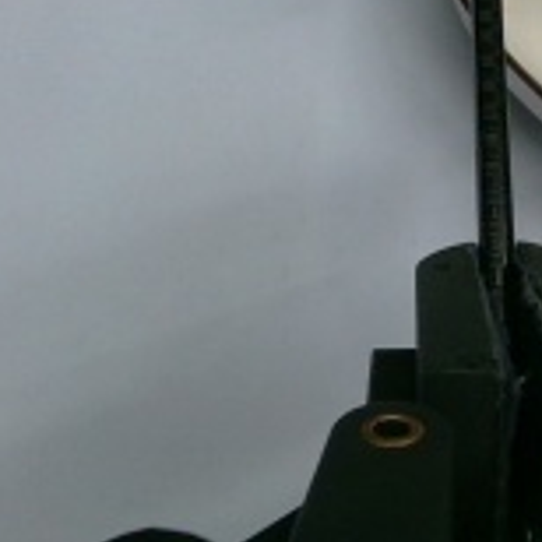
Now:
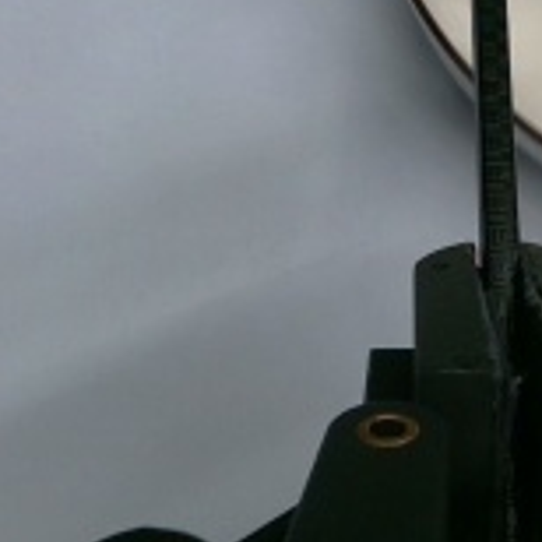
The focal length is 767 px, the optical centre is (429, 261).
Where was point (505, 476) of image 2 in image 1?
on the gripper
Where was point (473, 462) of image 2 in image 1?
on the gripper
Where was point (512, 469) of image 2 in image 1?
on the gripper
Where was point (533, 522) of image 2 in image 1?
on the gripper
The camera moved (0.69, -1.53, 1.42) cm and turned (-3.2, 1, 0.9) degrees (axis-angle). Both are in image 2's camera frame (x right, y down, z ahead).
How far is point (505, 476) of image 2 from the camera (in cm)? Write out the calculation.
Match in image 1: it moves with the camera, so can't triangulate
Estimated depth ≈ 8.2 cm
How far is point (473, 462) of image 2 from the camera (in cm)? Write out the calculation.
Match in image 1: it moves with the camera, so can't triangulate
Estimated depth ≈ 7.7 cm
